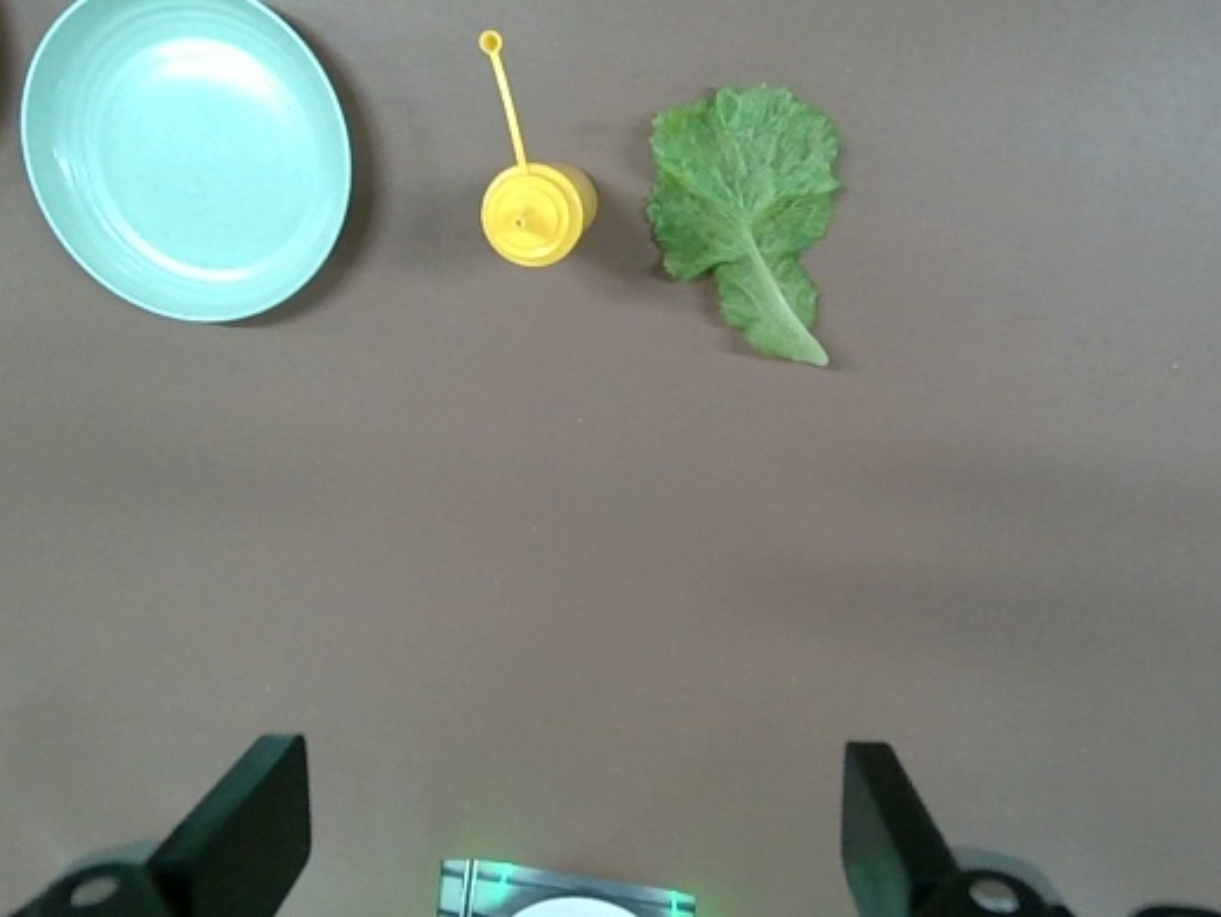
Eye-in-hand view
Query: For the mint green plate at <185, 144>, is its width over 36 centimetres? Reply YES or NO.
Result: NO
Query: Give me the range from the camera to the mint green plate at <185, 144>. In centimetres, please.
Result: It's 55.7 centimetres away.
